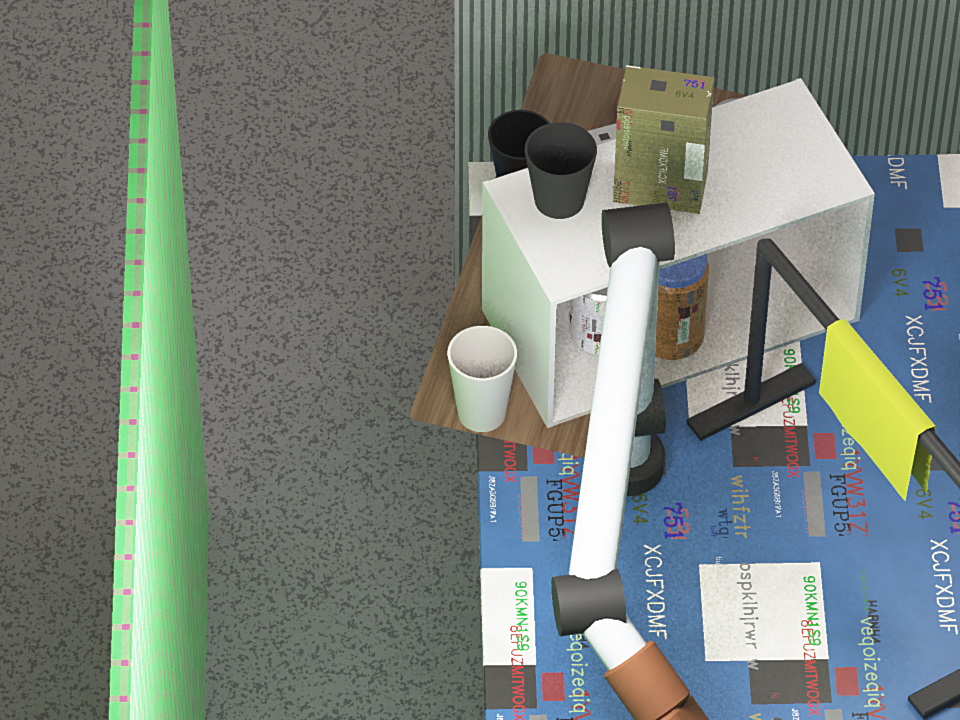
1. What distance separates the box @ <663, 138> from the camera? Roughly is fine. Answer in a sentence.
It's 4.7 m away.
2. What distance separates the surface at <606, 574> from the camera? Roughly is fine. Answer in a sentence.
It's 4.4 m away.
3. What distance separates the surface at <389, 122> from the camera? Roughly is fine. Answer in a sentence.
It's 6.1 m away.
4. What distance separates the surface at <835, 260> from the camera? Roughly is fine. Answer in a sentence.
It's 4.9 m away.
5. What distance separates the cup @ <560, 167> from the camera? Roughly is fine. Answer in a sentence.
It's 4.8 m away.
